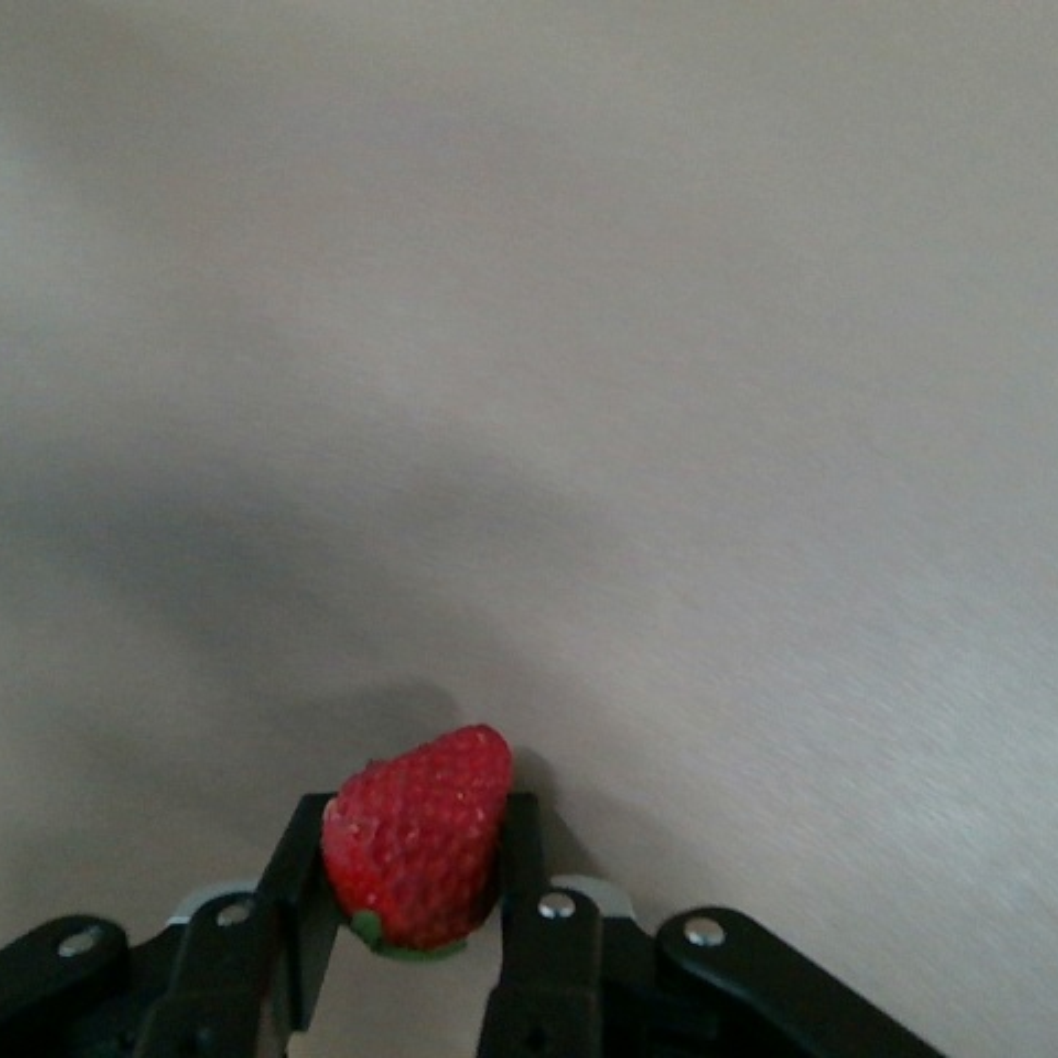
### Set the gripper width for the bright red strawberry at x=417, y=838: how wide is it in centimeters?
It measures about 2.8 cm.

